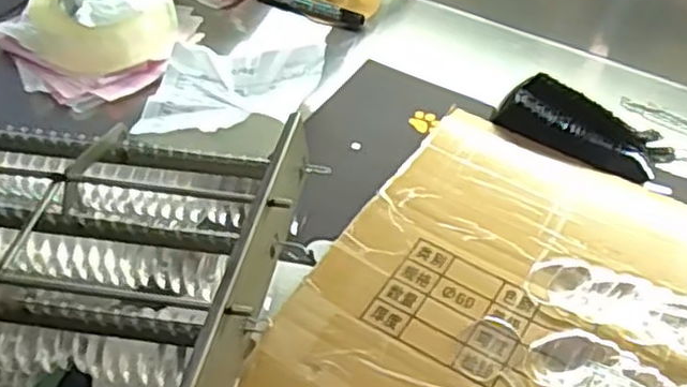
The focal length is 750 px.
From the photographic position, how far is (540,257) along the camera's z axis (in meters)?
0.601

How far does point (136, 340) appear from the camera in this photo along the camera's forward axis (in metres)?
0.520

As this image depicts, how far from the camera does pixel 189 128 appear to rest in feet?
2.414

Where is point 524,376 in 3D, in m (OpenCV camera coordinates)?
(0.132, 0.133, 0.530)

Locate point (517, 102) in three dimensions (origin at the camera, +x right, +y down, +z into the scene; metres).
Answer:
(0.166, -0.086, 0.692)

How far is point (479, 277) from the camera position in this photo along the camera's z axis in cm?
59.2

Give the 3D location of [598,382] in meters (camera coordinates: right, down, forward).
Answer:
(0.182, 0.135, 0.513)

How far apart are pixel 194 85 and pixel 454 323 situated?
1.254 feet

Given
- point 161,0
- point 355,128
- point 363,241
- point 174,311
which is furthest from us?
point 161,0

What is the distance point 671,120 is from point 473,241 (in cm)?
26.6

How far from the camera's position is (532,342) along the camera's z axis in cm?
54.7

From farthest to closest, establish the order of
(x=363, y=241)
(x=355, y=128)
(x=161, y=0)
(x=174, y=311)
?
(x=161, y=0), (x=355, y=128), (x=363, y=241), (x=174, y=311)

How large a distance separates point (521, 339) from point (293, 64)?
0.367 meters

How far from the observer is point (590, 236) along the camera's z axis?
614 millimetres

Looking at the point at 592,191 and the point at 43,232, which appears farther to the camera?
the point at 592,191

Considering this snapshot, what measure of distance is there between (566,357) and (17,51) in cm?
64.5

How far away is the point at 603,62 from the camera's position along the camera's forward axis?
77.2cm

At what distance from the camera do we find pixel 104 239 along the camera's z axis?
586 millimetres

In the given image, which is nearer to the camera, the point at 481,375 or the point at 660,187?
the point at 481,375

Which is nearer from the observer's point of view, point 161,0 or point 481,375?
point 481,375

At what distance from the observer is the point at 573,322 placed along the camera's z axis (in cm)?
55.9

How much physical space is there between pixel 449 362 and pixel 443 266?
87 millimetres

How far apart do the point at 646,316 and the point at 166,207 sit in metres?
0.395
